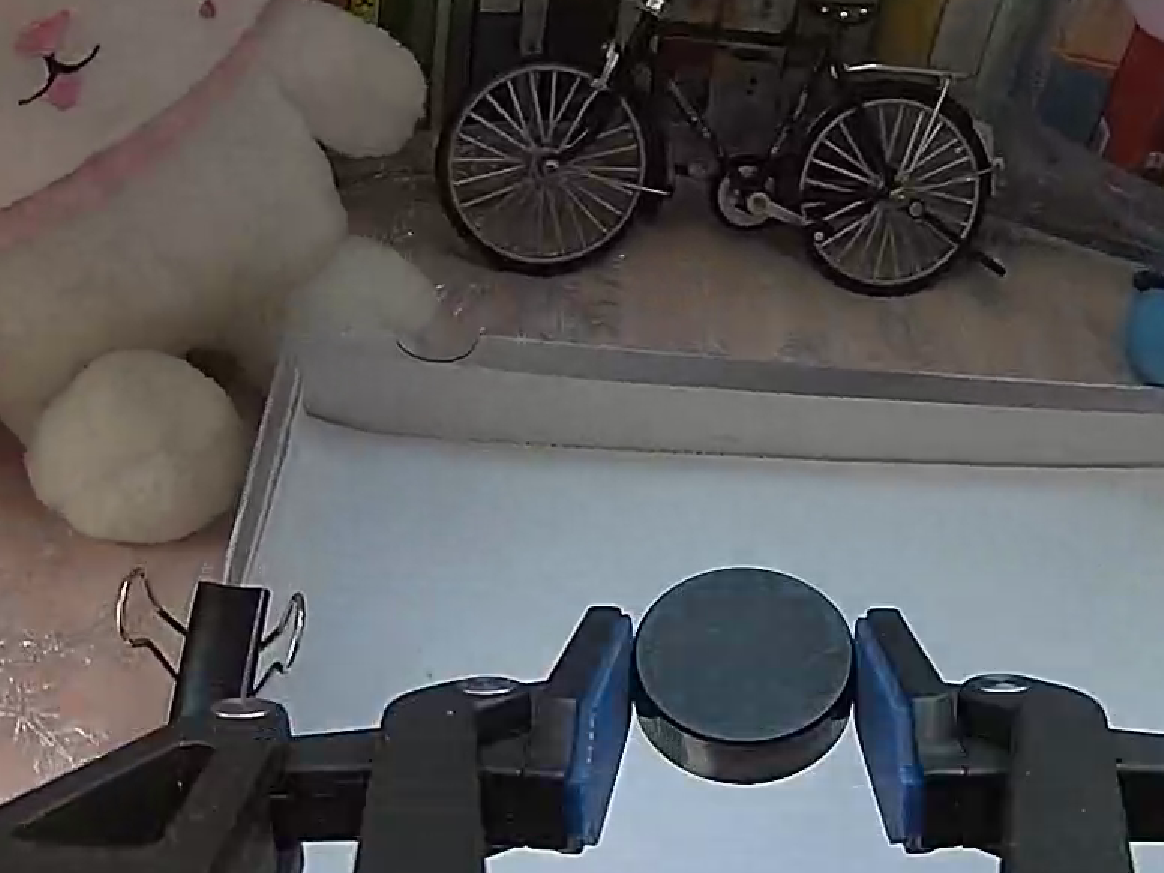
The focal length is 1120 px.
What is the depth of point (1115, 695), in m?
0.268
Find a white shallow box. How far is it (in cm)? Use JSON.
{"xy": [1056, 408], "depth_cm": 30.2}
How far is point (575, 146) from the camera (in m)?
0.333
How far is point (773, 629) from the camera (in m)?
0.130
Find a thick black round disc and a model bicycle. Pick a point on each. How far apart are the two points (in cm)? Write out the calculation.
Thick black round disc: at (743, 672), depth: about 12.5 cm
Model bicycle: at (711, 156), depth: about 35.2 cm
Gap across the image: about 10.2 cm
Depth gap = 35.2 - 12.5 = 22.7 cm
Straight-line distance = sqrt(gap across the image^2 + depth gap^2) = sqrt(10.2^2 + 22.7^2) = 24.9 cm
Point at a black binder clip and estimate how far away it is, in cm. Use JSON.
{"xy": [215, 636], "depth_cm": 19.5}
